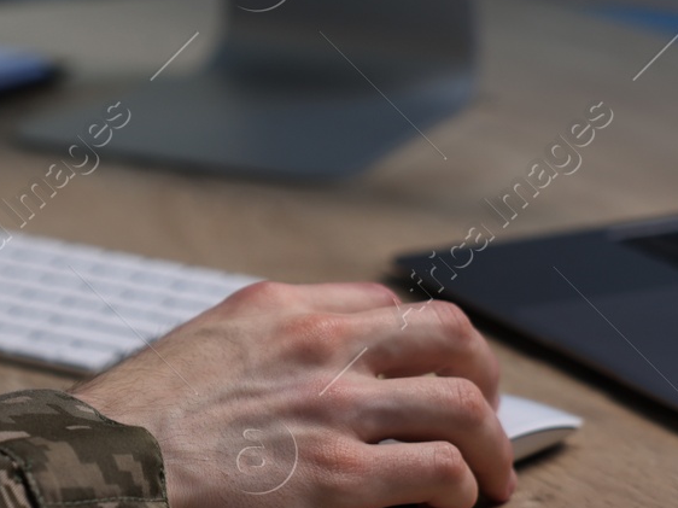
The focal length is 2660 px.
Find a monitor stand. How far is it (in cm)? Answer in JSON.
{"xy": [298, 87], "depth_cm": 120.3}
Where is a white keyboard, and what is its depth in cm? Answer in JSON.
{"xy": [5, 296], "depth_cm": 94.7}
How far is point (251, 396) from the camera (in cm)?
80.9
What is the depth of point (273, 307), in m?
0.842
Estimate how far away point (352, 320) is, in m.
0.833
